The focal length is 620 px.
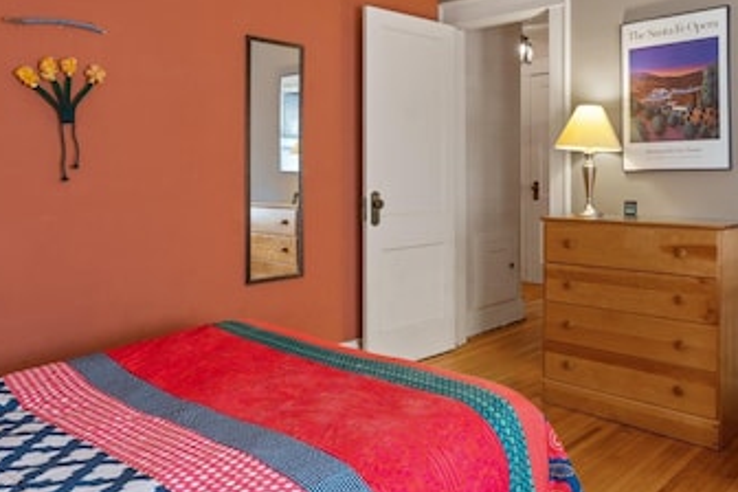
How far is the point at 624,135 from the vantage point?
3.10m

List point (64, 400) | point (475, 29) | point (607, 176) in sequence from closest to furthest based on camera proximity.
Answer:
point (64, 400) < point (607, 176) < point (475, 29)

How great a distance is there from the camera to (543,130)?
19.3 ft

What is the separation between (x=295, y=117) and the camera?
3.40 m

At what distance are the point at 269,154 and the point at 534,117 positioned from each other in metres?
3.62

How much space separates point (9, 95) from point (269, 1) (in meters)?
1.28

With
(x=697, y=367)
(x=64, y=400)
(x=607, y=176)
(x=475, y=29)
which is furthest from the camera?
(x=475, y=29)

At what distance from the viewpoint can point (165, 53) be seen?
2.90 meters

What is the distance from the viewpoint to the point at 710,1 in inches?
106

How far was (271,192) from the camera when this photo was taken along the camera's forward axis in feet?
10.9

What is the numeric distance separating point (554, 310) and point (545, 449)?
5.00 ft

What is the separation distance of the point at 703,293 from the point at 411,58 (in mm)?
2174

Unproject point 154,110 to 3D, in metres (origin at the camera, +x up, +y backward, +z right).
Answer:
(0.63, -2.90, -0.94)

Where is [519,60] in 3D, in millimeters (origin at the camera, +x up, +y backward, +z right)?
(1487, -4674, 1207)

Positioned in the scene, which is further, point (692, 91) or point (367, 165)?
point (367, 165)

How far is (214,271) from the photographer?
3.17m

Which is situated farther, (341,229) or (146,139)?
(341,229)

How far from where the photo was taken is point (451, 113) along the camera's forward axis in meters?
3.96

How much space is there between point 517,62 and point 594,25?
1492 millimetres

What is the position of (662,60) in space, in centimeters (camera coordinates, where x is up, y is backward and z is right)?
(95, -289, 150)

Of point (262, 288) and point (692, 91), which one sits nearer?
point (692, 91)

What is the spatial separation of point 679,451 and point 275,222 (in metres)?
2.20

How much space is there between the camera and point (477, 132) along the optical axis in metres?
4.39
